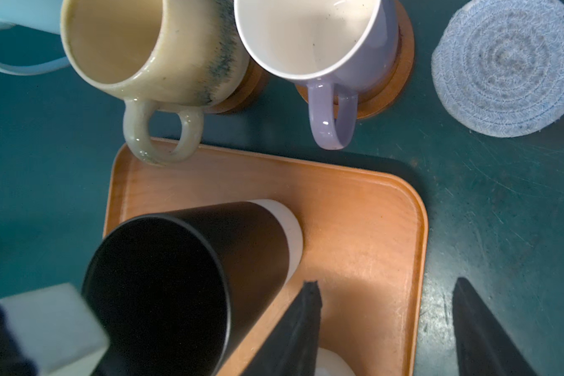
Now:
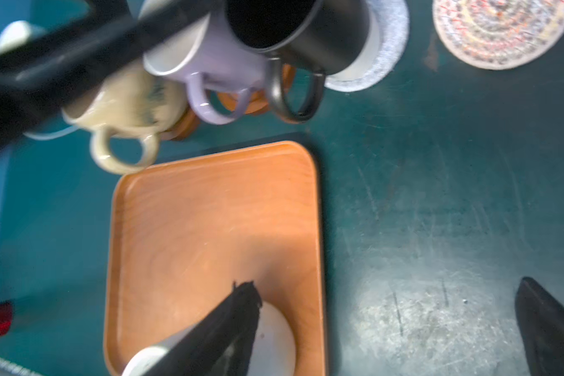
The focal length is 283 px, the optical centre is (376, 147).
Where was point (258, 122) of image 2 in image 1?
hidden
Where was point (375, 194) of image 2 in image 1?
[493, 268]
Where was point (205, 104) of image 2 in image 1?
[326, 127]
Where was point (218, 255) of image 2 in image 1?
hidden
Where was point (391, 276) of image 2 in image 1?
hidden
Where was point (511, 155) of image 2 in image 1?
out of view
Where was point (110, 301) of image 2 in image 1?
hidden
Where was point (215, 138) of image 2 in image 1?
[277, 129]
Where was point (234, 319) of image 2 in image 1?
on the gripper
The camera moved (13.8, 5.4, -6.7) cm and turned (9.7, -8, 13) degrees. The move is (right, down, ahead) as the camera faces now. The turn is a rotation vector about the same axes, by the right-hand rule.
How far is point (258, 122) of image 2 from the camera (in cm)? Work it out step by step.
Match in image 1: hidden, so can't triangulate
Depth ≈ 30.9 cm
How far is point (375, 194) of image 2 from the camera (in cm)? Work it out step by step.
Match in image 1: (493, 268)
Lens distortion: small, but non-square pixels can throw off triangulation
Depth ≈ 24.9 cm
